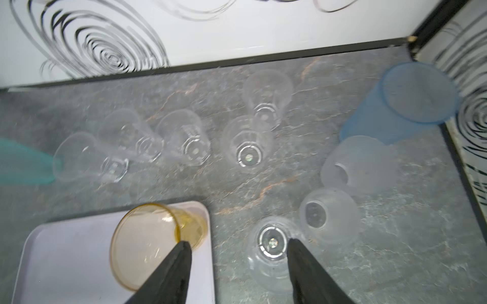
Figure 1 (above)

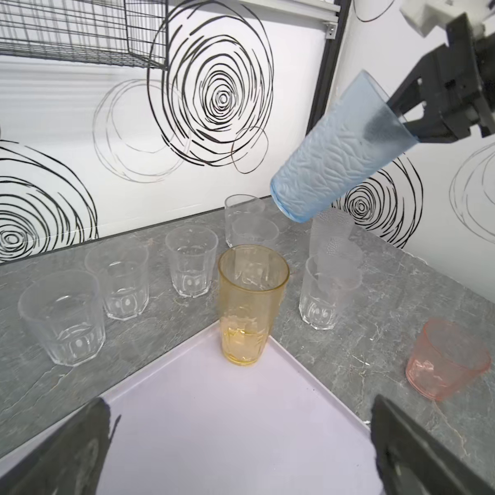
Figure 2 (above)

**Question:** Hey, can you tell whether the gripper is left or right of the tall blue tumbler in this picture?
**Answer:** Left.

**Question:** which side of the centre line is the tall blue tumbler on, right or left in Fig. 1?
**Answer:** Right.

